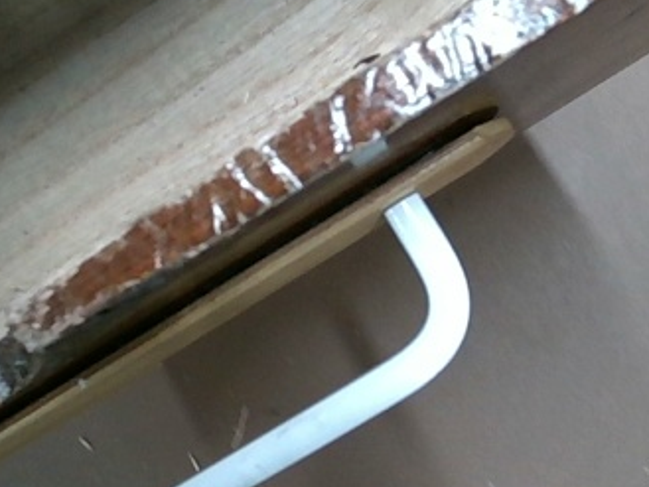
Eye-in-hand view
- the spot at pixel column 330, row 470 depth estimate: 11.4in.
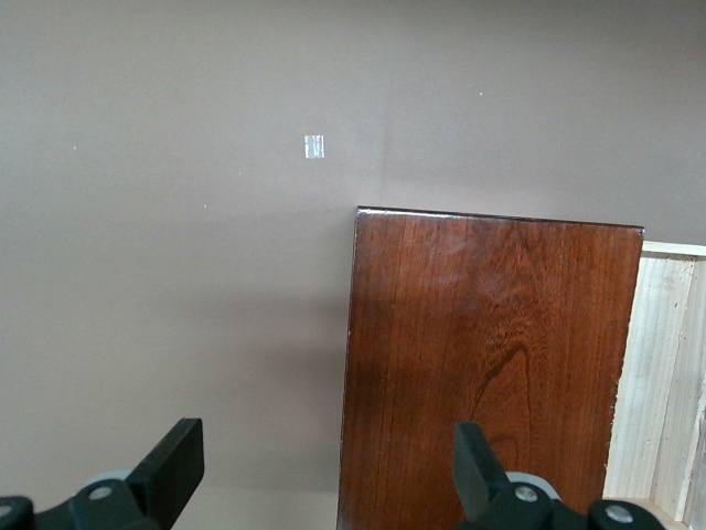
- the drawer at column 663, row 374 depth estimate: 19.5in.
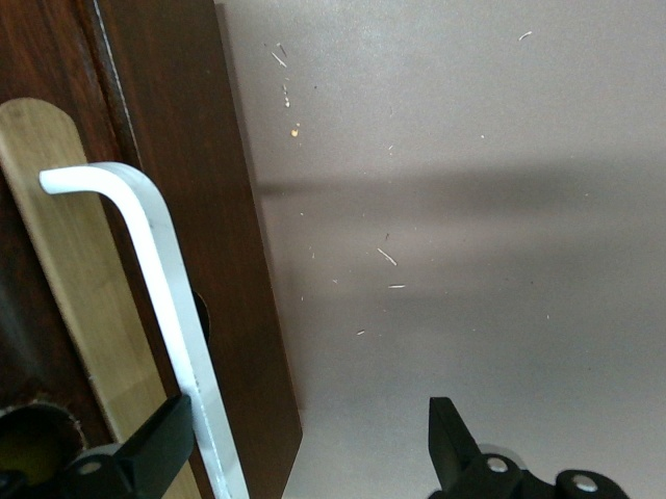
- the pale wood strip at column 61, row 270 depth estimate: 5.0in.
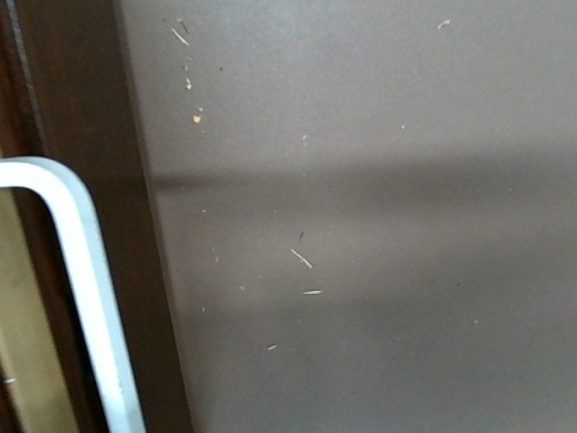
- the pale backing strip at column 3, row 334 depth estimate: 6.6in.
